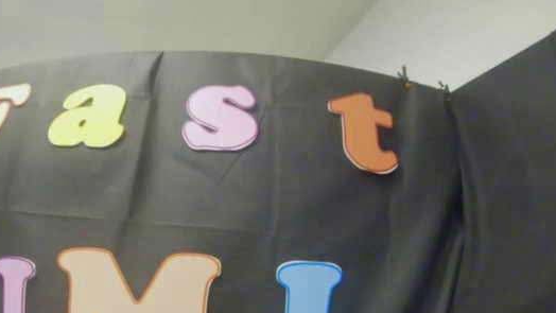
Q: distance between point [187, 271] and point [294, 162]? (Unit: inches)
15.7 in
Along the viewing direction, how far away is point [268, 30]? (Unit: inches)
85.6 in
In this picture, how far from the camera is point [346, 20]? (Unit: inches)
82.8 in
Who's farther from the camera here, point [435, 156] or point [187, 271]?
point [435, 156]
Depth-wise, which is further back, point [438, 101] or point [294, 162]?
point [438, 101]
What is the depth value of point [21, 90]? (Unit: inches)
33.6 in
